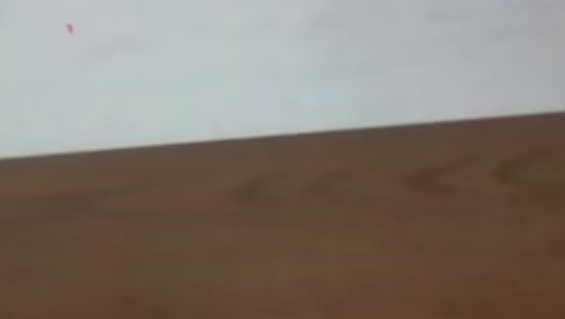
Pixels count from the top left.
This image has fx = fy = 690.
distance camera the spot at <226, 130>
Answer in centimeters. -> The camera is 85.6 centimeters from the spot at <226, 130>.
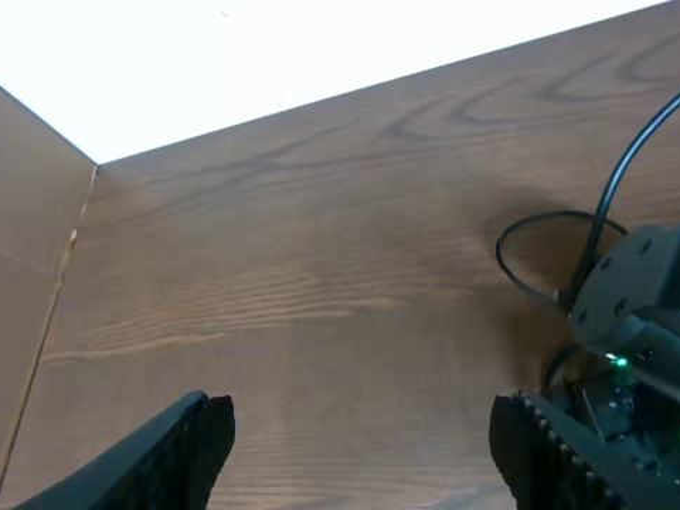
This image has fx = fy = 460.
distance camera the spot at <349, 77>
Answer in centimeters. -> The camera is 66.7 centimeters from the spot at <349, 77>.
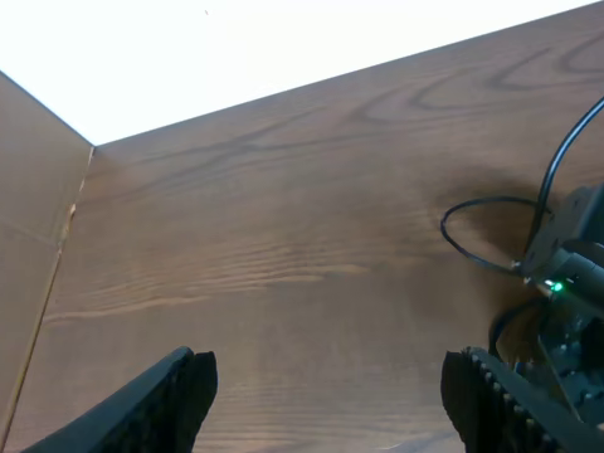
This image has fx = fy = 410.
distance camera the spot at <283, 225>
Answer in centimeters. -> The camera is 57.3 centimeters from the spot at <283, 225>.
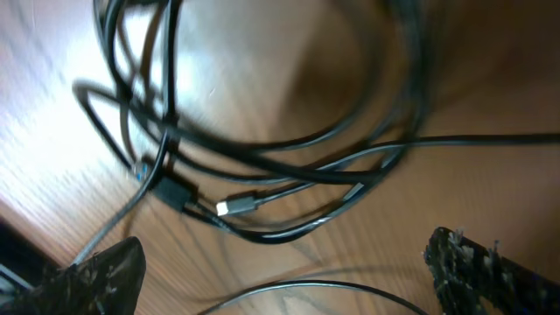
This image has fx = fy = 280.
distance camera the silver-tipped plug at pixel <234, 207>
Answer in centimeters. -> The camera is 19.9 centimeters from the silver-tipped plug at pixel <234, 207>.
